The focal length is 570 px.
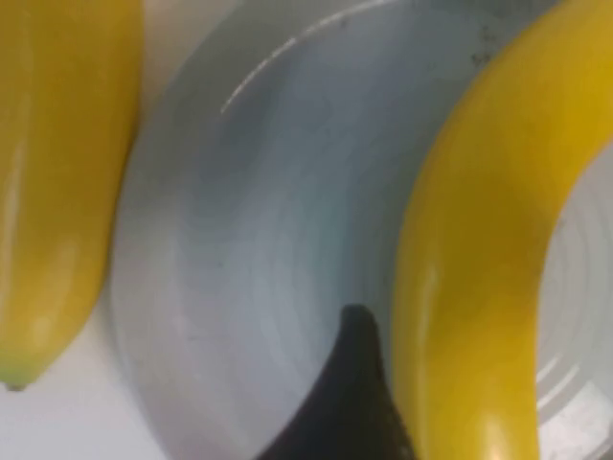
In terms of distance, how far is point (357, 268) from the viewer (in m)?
0.175

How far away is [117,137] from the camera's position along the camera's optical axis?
157 millimetres

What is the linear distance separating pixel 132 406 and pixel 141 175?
0.229 feet

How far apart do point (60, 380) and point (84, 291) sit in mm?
35

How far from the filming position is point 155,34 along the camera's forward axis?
16.5cm

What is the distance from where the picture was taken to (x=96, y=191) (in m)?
0.154

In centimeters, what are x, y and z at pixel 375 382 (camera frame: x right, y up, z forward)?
(1.1, -2.1, 8.4)

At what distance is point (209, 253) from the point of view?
17.1 centimetres

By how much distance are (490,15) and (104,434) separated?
0.168 meters

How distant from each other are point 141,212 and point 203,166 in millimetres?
22

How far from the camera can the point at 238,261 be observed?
0.565 feet

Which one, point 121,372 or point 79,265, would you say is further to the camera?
point 121,372

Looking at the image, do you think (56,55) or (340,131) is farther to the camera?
(340,131)

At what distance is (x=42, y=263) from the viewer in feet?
0.488

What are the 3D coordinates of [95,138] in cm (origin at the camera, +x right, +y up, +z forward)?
(-5.3, 2.5, 15.0)

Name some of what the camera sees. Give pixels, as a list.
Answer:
- banana [479, 288]

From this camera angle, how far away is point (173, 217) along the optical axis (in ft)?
0.552
